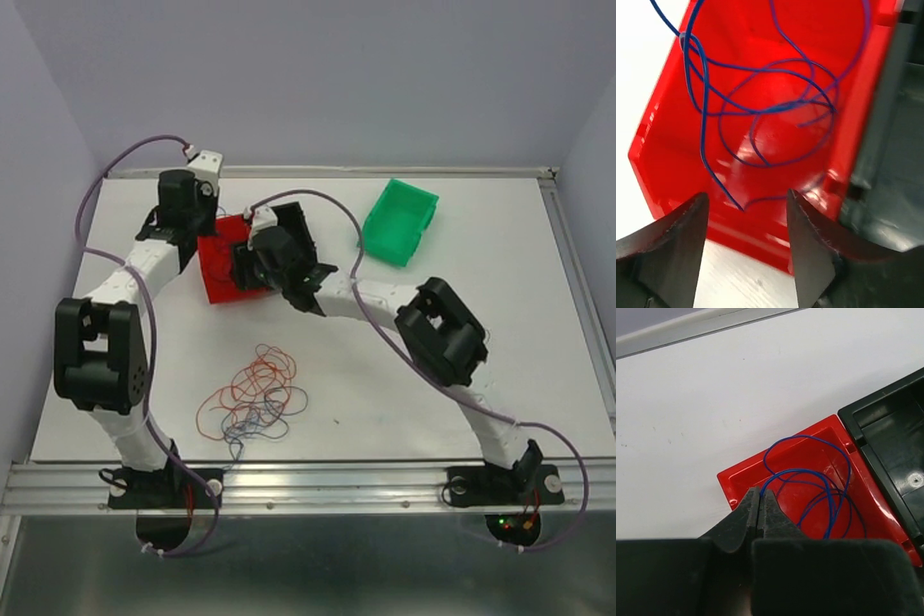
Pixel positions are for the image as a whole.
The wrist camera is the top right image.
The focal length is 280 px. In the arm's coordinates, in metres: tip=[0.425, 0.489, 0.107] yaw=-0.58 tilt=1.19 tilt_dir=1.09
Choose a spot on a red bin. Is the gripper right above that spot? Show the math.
Red bin: pixel (671, 131)
Going straight down, the gripper lands at: (772, 211)
Offset right in the picture: about -0.048 m
Offset up in the picture: about 0.042 m
Picture right, in the arm's axes = (cos(yaw), sin(yaw)) = (cos(-0.58), sin(-0.58)) = (0.836, -0.548)
Picture up, in the arm's axes = (-sin(yaw), cos(yaw)) = (0.548, 0.836)
Move = offset right * picture right + offset up * picture up = -0.048 * (0.836, -0.548) + 0.042 * (0.548, 0.836) = (-0.017, 0.061) m
New position = tip + move = (0.425, 0.489) + (-0.017, 0.061) = (0.408, 0.550) m
Length of the move = sqrt((-0.017)^2 + 0.061^2) = 0.063 m
Lined up (within 0.02 m)? 0.063 >= 0.02, so no
